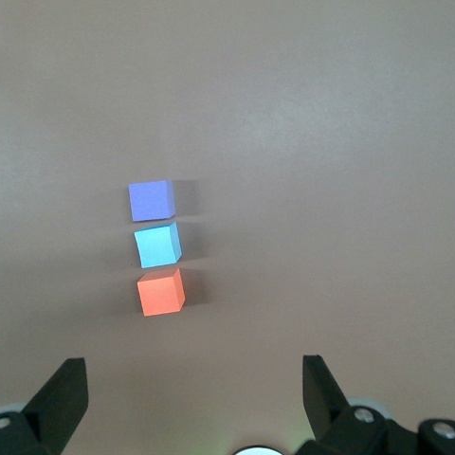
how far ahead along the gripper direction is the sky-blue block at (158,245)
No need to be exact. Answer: 43 centimeters.
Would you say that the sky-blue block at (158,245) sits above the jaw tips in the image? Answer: Yes.
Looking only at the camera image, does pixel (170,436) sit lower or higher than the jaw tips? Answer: Lower.
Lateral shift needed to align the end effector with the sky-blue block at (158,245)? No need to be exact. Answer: Left: 8 centimeters.
